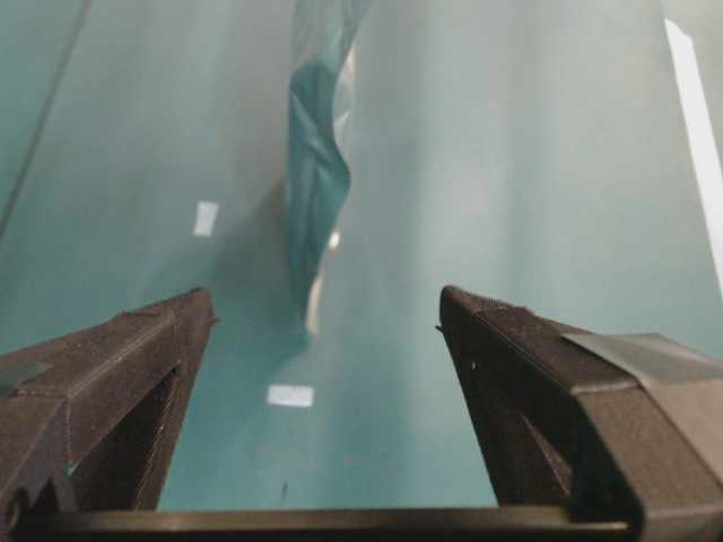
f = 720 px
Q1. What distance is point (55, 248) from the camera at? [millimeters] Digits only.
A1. 298

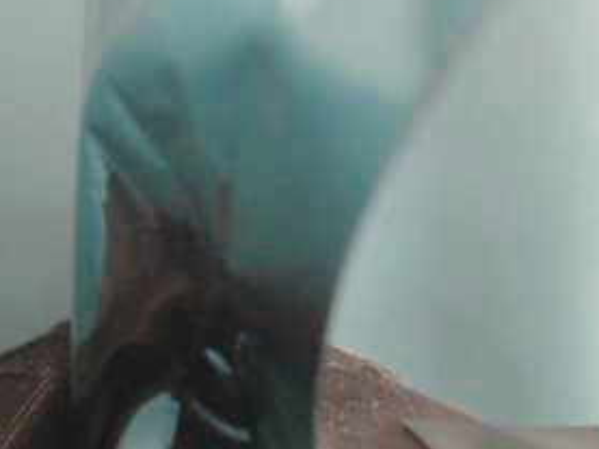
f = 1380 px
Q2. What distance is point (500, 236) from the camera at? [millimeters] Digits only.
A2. 186

